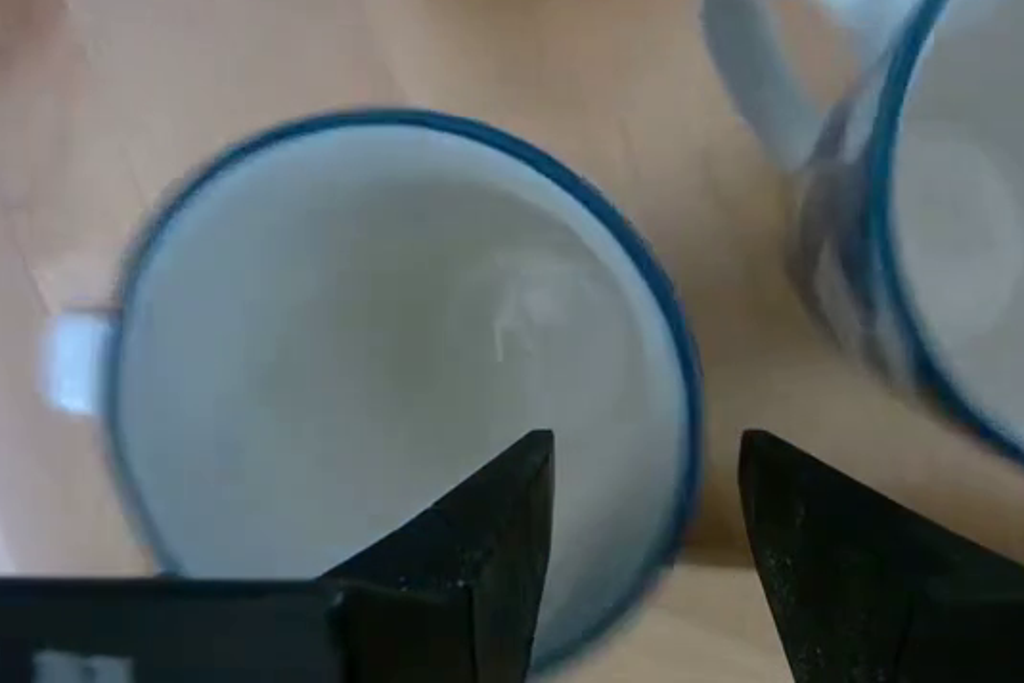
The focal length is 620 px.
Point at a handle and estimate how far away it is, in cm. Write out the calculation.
Pixel: (77, 335)
Edges: (66, 410), (82, 312)
Span in pixels = sqrt((82 - 66)^2 + (410 - 312)^2) = 99 px
True span: about 3.5 cm
Distance = focal length * true span / span in pixels = 620 * 3.5 / 99 = 21.9 cm
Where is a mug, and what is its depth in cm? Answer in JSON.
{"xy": [992, 243], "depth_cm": 17.7}
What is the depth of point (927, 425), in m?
0.183
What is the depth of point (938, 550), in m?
0.065
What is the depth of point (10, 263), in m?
0.213
